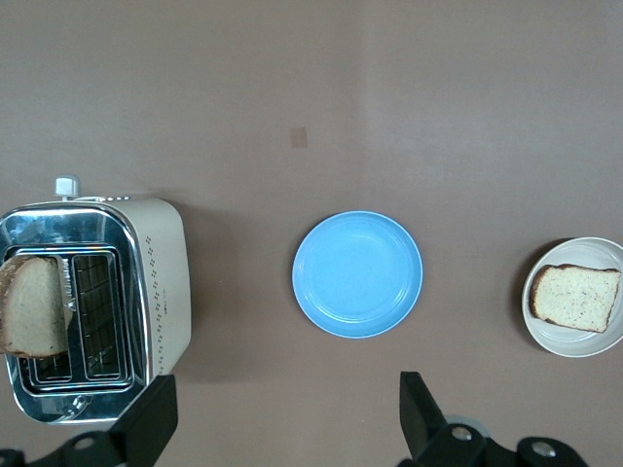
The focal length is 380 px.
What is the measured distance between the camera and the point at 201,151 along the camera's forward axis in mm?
559

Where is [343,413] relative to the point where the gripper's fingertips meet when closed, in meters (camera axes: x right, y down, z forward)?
(0.058, 0.231, 0.464)

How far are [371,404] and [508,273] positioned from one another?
0.31m

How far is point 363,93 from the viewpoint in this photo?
55.8 centimetres

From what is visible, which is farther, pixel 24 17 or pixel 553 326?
pixel 553 326

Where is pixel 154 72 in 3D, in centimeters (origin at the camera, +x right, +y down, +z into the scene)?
(-23.1, -23.9, 54.0)

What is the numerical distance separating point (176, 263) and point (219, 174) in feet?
0.48

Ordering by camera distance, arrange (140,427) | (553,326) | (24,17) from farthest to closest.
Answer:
(553,326) > (24,17) > (140,427)

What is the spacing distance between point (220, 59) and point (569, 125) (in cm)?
53.8

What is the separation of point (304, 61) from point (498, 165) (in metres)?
0.34

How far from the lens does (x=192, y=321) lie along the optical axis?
0.60 metres

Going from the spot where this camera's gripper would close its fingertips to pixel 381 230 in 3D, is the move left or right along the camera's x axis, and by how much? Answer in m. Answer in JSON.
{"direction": "right", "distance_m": 0.111}

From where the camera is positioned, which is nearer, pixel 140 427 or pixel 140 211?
pixel 140 427

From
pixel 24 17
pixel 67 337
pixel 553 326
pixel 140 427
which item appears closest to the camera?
pixel 140 427

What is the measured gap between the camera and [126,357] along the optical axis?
0.41 metres

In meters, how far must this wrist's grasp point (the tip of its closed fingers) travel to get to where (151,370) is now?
0.32

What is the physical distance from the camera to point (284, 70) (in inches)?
21.57

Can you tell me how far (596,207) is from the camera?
597 millimetres

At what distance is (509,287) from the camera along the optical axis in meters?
0.61

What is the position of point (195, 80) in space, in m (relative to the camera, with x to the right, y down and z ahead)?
(-0.173, -0.229, 0.544)

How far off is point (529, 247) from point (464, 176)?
15.9 cm

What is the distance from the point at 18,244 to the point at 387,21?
54.8cm

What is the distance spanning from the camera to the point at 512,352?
2.053ft

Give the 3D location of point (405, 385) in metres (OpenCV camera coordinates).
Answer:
(0.034, 0.055, 0.140)

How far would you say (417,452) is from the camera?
118mm

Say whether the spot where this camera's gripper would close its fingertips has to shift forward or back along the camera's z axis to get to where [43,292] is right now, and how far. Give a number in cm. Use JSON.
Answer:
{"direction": "forward", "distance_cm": 22.3}

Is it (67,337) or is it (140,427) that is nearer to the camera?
(140,427)
